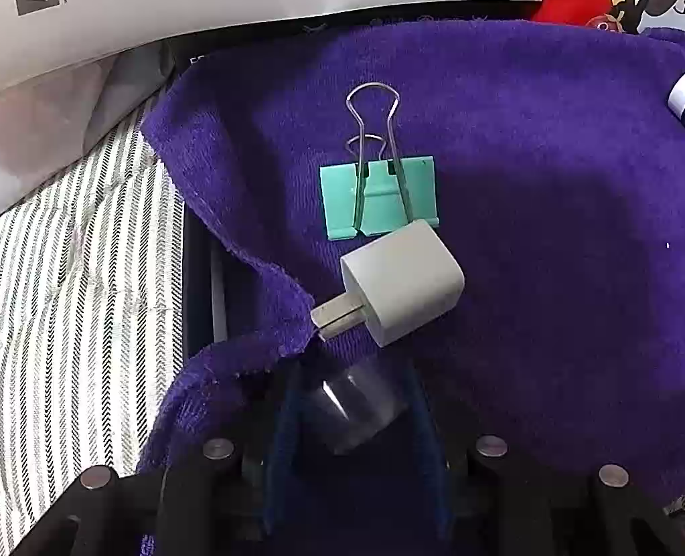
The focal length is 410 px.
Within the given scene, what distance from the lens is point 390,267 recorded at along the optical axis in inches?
4.53

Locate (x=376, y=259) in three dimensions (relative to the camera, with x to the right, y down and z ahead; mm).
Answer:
(10, -5, 116)

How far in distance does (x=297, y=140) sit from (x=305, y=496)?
0.137 metres

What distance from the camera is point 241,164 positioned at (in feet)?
0.492

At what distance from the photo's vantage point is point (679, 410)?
0.111m

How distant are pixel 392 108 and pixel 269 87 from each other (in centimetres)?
5.6

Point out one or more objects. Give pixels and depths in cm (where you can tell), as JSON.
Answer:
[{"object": "green binder clip", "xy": [380, 196], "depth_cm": 14.2}, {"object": "small clear cap", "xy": [355, 413]}, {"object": "purple towel", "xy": [561, 269], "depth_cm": 14.0}, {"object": "white charger plug", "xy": [400, 290], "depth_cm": 11.3}]

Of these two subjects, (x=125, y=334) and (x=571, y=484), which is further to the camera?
(x=125, y=334)

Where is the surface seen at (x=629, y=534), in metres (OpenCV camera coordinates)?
(0.049, 0.045, 0.048)

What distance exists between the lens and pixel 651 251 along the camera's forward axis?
0.142 m

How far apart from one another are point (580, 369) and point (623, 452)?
3.5 centimetres

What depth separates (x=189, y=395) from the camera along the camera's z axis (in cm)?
9.3

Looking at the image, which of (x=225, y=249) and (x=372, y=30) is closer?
(x=225, y=249)

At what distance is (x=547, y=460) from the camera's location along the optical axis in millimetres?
111

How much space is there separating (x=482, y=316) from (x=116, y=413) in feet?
0.449

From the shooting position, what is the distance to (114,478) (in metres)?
0.066

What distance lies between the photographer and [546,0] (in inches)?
6.82

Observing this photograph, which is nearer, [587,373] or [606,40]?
[587,373]
